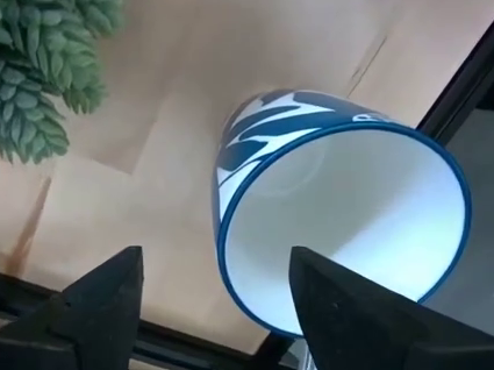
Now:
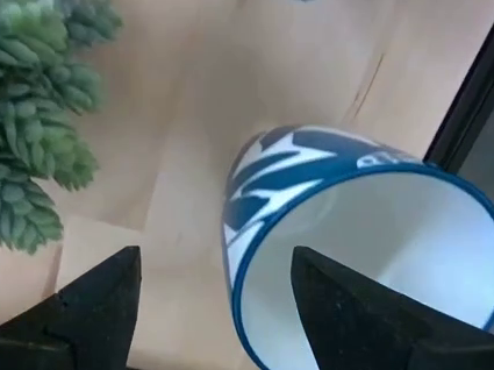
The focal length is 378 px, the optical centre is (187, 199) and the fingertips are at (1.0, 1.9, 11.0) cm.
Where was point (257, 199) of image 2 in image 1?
[256, 143]
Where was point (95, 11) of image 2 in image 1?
out of view
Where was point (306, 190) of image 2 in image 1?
[304, 135]
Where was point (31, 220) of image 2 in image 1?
[42, 129]
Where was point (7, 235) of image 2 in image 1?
[16, 140]
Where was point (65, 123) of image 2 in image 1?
[85, 40]
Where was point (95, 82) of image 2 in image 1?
[117, 6]
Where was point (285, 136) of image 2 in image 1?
[286, 95]
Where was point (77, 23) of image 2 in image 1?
out of view
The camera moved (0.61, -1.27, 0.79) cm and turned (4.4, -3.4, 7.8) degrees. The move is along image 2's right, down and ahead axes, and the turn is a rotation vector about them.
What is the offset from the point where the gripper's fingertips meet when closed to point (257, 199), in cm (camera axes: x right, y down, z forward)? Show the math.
In image 1: (256, 143)
Lens distortion: small
Without the rotation = (256, 143) rotated by (-4.4, 3.4, -7.8) degrees = (272, 161)
Shift in y = 161 - 199 = -38 px
Pixels from centre = 161 - 199 = -38 px
Depth = (focal length * move down - pixels from centre * move ahead) / shift = (378 * (-1.27) - (-38) * 0.79) / (-38) = (-480.06 - (-30.02)) / (-38) = -450.04 / (-38) = 11.8 cm
Right of the camera = (x - centre x) * depth / focal length = (257 - 187) * 11.8 / 378 = 2.2 cm
Down from the camera = (y - centre y) * depth / focal length = (199 - 199) * 11.8 / 378 = 0.0 cm
From the fingertips = (right, down, depth) - fingertips = (2.2, 0.0, 11.8) - (1.0, 1.9, 11.0) = (1.2, -1.9, 0.8) cm
Between the fingers? maybe
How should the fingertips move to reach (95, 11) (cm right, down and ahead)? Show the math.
In image 1: out of view, so can't triangulate
Depth by eye: about 12.5 cm
Right of the camera = (x - centre x) * depth / focal length = (95 - 187) * 12.5 / 378 = -3.0 cm
Down from the camera = (y - centre y) * depth / focal length = (11 - 199) * 12.5 / 378 = -6.2 cm
From the fingertips = (right, down, depth) - fingertips = (-3.0, -6.2, 12.5) - (1.0, 1.9, 11.0) = (-4.0, -8.1, 1.5) cm
Between the fingers? no
